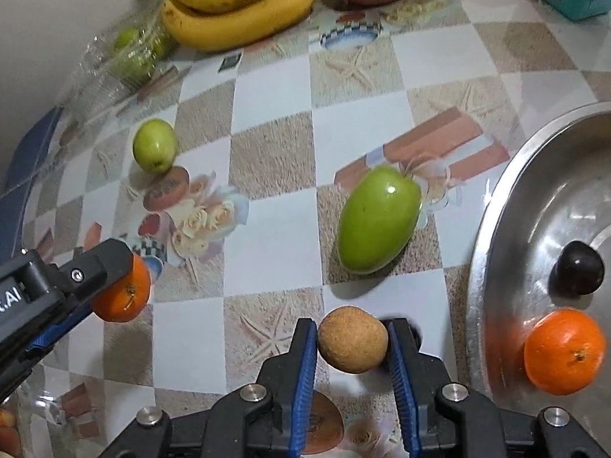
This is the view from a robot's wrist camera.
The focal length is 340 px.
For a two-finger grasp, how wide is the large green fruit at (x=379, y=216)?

About 3.6 cm across.

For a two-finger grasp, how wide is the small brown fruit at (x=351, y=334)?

About 2.5 cm across.

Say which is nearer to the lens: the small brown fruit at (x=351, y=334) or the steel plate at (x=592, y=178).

The small brown fruit is closer to the camera.

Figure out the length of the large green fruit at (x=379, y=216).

I'd guess 5.3 cm.

